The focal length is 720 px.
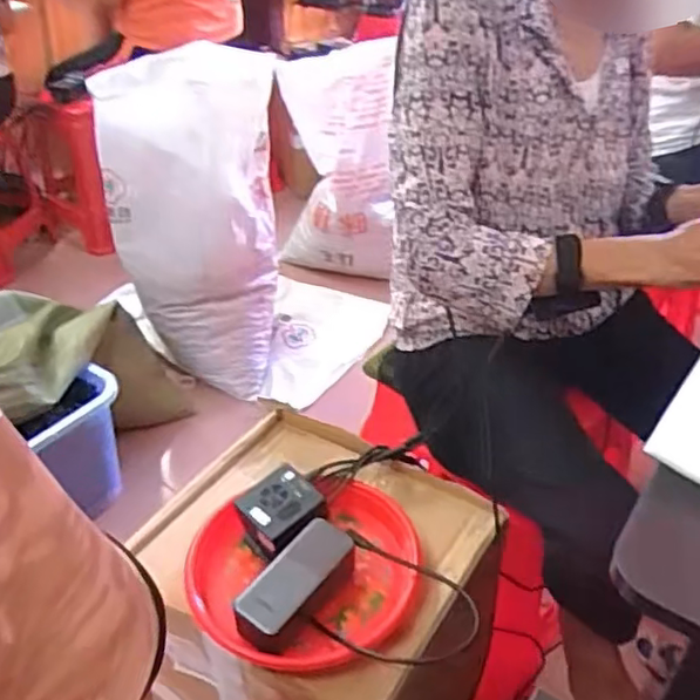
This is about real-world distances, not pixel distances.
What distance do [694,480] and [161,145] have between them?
1.12m

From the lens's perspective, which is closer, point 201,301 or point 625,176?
point 625,176

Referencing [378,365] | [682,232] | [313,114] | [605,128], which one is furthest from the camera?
[313,114]

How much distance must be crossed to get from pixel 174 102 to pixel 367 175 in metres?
0.63

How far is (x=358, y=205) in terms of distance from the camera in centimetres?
185.9

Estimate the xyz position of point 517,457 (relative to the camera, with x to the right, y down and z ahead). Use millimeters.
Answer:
(192, 124, 828)

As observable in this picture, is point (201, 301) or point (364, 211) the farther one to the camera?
point (364, 211)

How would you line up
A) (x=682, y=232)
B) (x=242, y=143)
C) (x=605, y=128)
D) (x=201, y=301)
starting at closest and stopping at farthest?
1. (x=682, y=232)
2. (x=605, y=128)
3. (x=242, y=143)
4. (x=201, y=301)

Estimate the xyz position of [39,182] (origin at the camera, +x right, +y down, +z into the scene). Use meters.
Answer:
(-0.884, -0.477, 2.052)

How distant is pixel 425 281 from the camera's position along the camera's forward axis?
75.7cm

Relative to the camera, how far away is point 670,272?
702 mm

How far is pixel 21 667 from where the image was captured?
0.27 m

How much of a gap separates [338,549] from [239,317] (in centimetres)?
96.5

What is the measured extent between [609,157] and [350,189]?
42.21 inches

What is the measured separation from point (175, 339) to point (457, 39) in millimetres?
1053

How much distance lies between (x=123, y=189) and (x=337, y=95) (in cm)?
62.8

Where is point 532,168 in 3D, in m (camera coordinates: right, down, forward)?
(0.202, -0.201, 0.797)

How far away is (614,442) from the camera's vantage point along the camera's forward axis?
3.326 feet

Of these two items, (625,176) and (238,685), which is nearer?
(238,685)

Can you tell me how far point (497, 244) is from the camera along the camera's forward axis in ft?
2.37

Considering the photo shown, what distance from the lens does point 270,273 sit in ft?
5.32

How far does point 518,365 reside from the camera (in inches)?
33.37

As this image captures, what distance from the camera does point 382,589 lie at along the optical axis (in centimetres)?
73.7
